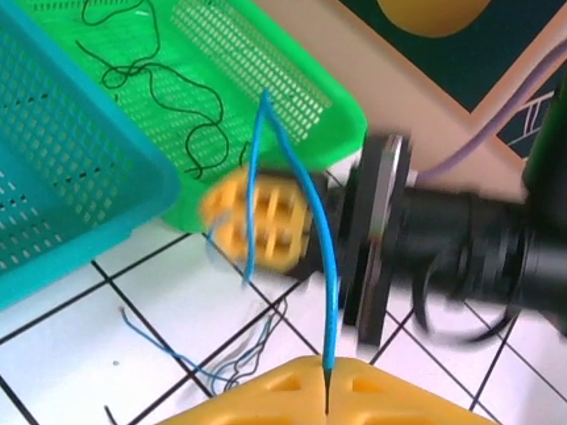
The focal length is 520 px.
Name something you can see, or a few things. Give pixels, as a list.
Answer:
- blue cable (328, 324)

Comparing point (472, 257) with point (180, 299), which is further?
point (180, 299)

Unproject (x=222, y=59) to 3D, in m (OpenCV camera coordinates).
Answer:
(-0.074, -0.188, 0.641)

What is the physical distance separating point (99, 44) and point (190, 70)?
104mm

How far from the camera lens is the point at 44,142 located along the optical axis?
43.1 cm

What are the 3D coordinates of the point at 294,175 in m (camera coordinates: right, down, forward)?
(0.005, -0.017, 0.237)

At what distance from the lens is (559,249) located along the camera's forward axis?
21.8 centimetres

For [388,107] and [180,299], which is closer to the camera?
[180,299]

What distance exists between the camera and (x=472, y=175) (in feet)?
2.230

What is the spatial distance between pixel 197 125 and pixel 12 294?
313mm

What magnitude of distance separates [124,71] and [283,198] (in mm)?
411

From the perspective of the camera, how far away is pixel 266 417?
0.239ft

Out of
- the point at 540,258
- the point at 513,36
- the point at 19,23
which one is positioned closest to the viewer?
the point at 540,258

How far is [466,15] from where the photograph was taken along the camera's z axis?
0.607m

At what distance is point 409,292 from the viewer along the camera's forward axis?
244 mm

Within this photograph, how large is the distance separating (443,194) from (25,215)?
0.339 meters

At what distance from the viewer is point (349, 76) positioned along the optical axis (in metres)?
0.736

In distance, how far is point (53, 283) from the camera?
404 mm
